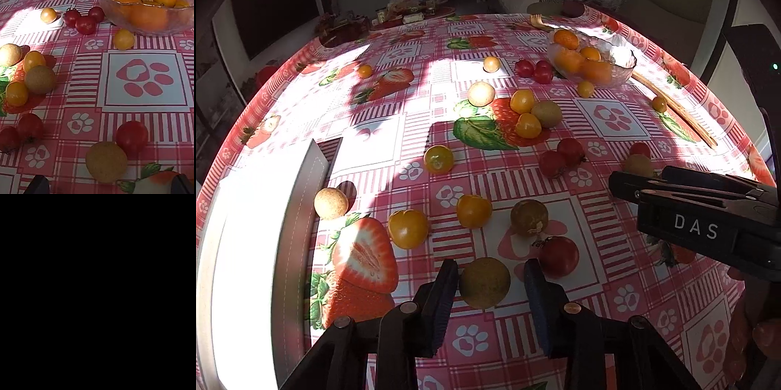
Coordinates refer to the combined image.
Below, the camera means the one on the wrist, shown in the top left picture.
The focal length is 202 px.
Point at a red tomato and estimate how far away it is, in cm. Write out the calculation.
Pixel: (131, 137)
Endpoints: (122, 124), (143, 149)
Size in the image = √((143 − 122)² + (149 − 124)²) = 33 px
Real size ≈ 2.0 cm
Depth = focal length × real size ÷ size in the image = 202 × 2.0 ÷ 33 = 12.2 cm
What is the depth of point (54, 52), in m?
0.196
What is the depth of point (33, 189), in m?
0.092
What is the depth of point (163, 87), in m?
0.158
